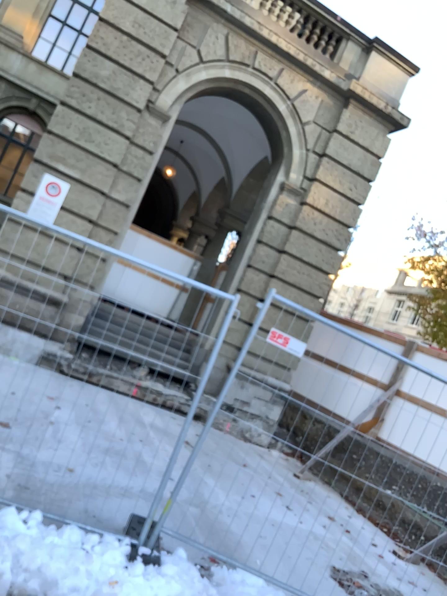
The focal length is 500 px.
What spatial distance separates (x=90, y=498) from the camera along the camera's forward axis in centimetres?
414

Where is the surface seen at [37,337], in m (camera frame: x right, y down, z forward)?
(-1.24, 0.31, 3.35)

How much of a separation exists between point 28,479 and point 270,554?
207 cm

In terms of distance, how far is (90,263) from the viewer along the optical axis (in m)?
3.34

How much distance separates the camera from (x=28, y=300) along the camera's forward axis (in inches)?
130

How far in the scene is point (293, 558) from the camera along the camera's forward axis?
13.1 feet

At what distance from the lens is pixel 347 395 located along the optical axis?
3.55 metres

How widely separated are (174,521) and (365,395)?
196 centimetres

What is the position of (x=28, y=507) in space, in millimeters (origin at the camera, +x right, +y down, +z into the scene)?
(-1472, 1630, 3789)

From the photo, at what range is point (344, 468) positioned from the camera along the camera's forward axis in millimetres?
3525

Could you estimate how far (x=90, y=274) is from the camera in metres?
3.35

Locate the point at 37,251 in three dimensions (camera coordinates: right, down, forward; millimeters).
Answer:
(-1222, -265, 3303)

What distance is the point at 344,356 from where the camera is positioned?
3.56 meters

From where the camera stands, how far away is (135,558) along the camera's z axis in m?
3.28
